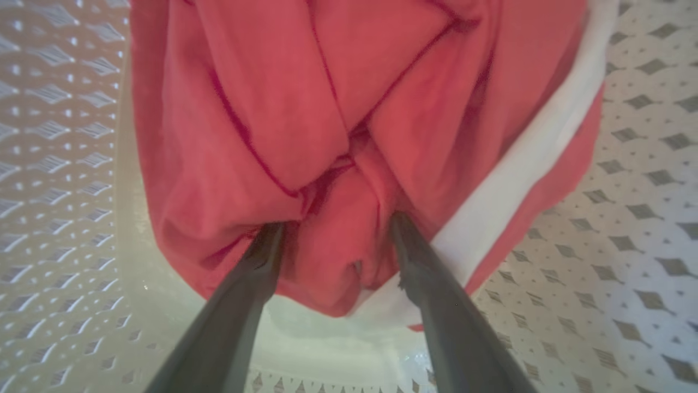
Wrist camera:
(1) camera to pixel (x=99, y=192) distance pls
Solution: 4.1 inches.
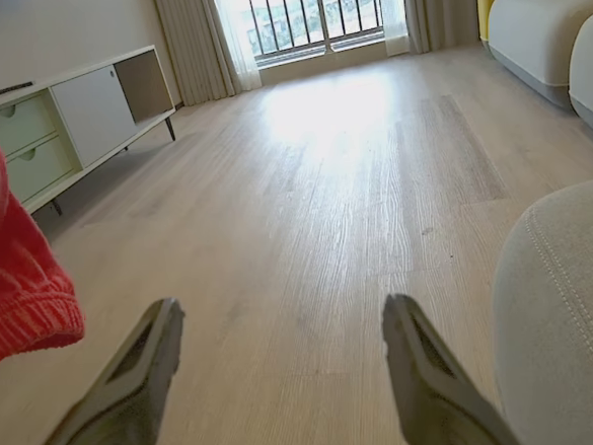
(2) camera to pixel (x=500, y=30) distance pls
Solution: 89.5 inches.
